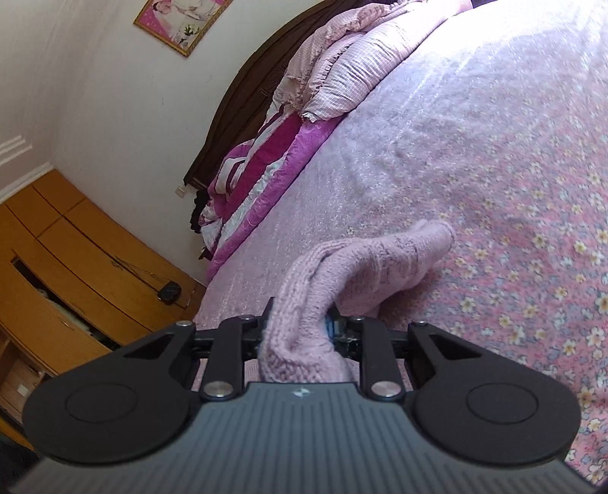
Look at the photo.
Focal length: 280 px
i need the depth for the spot at (271, 414) 49 mm
is the spot at (325, 33) behind the spot at (187, 138) depth-wise
(yes/no) no
Of the spot at (204, 112) and the spot at (452, 43), which lies nearer to the camera? the spot at (452, 43)
Depth to the spot at (311, 21), please. 1483 mm
Along the viewing direction, how far away is the spot at (328, 161)? 807 mm
